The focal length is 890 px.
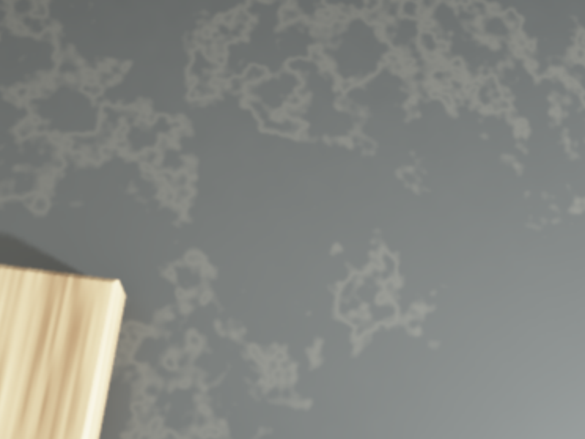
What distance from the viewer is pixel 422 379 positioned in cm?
32.1

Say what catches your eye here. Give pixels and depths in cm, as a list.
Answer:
- block (40, 376): 28.8 cm

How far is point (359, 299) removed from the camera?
328mm

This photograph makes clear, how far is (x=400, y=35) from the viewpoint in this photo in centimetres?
36.6

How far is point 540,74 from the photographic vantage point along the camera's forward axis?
0.364 metres

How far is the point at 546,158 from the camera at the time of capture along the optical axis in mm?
352

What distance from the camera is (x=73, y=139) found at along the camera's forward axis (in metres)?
0.341

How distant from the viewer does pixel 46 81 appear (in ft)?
1.141
